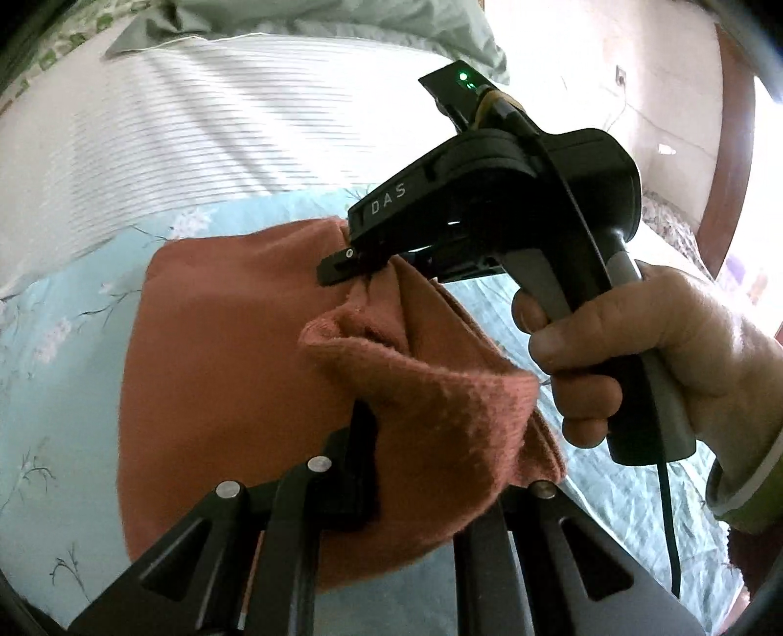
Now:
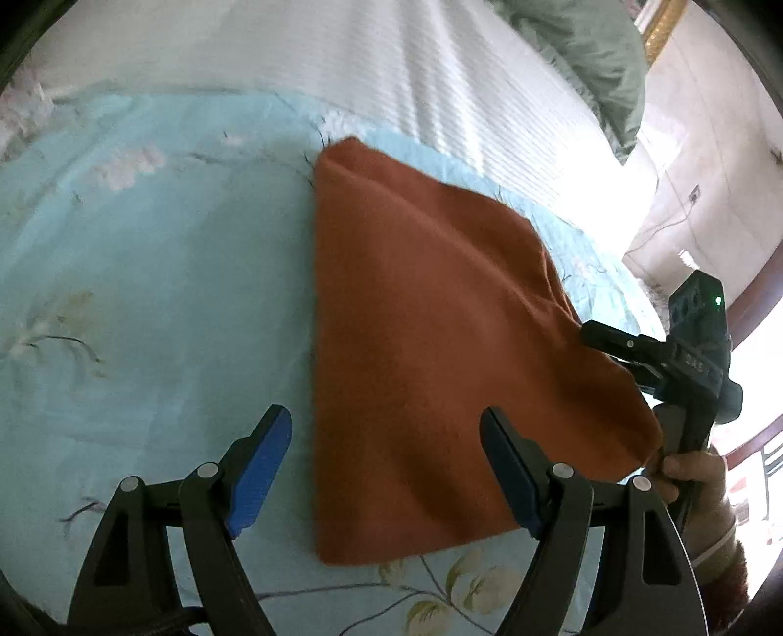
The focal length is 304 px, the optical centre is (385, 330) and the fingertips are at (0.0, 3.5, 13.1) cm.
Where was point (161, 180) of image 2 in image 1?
[68, 342]
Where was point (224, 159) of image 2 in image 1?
[103, 306]
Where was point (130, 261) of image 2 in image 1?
[59, 405]
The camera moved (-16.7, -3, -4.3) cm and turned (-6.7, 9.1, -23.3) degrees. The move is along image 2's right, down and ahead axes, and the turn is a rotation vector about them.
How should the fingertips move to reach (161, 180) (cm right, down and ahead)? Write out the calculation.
Match in image 1: (68, 342)
Lens distortion: too large to triangulate
Depth by eye ≈ 17.1 cm
Right of the camera ≈ -18.0 cm
Down from the camera ≈ -12.0 cm
From the fingertips = (right, down, depth) − fingertips = (-18.0, -12.0, 17.1) − (0.0, 3.5, 13.1) = (-18.0, -15.5, 4.0) cm
Between the fingers? no
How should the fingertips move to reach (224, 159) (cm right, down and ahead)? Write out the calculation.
Match in image 1: (103, 306)
Lens distortion: too large to triangulate
Depth by eye ≈ 20.7 cm
Right of the camera ≈ -14.1 cm
Down from the camera ≈ -14.9 cm
From the fingertips = (right, down, depth) − fingertips = (-14.1, -14.9, 20.7) − (0.0, 3.5, 13.1) = (-14.1, -18.4, 7.6) cm
Between the fingers? no
